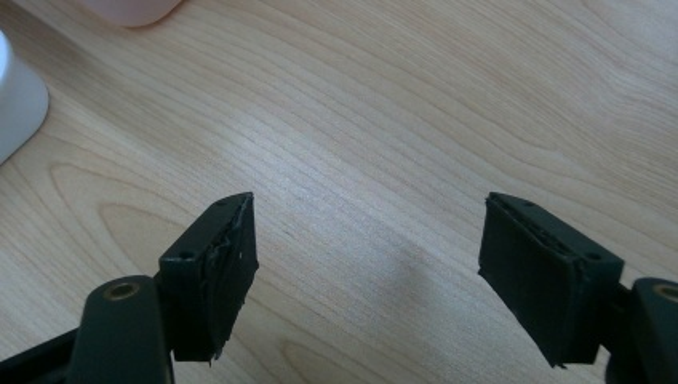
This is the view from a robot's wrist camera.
What's the depth of the point at (143,68) in this frame? Reply in plain English.
Answer: It's 156 millimeters away.
Please tell me whether the point at (592,314) or the point at (315,196) is farther from the camera. Reply in plain English.
Answer: The point at (315,196) is deeper.
What distance separates the point at (26,245) from the camera? Reply in plain English.
Answer: Around 131 millimeters.
How far does the camera sit from the point at (287,240)? Reply in plain English.
Answer: 136 millimeters, roughly.
